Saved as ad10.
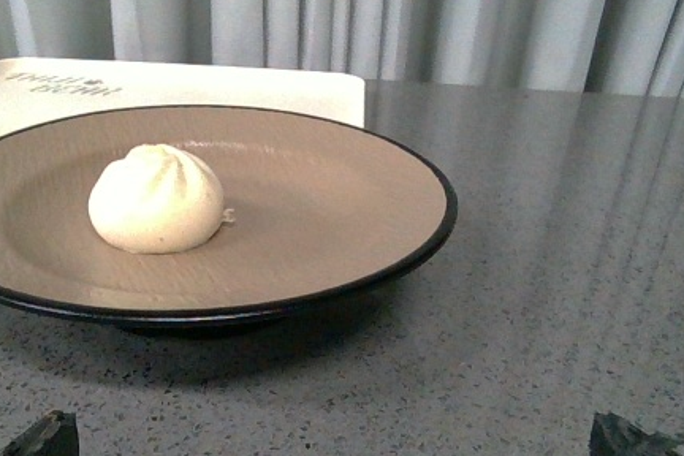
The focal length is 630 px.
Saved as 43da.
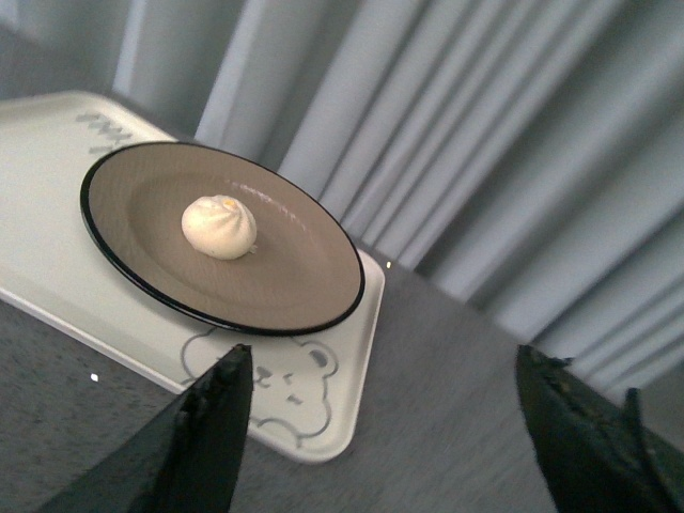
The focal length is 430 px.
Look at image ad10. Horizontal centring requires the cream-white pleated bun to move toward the right.
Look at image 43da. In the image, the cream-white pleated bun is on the left.
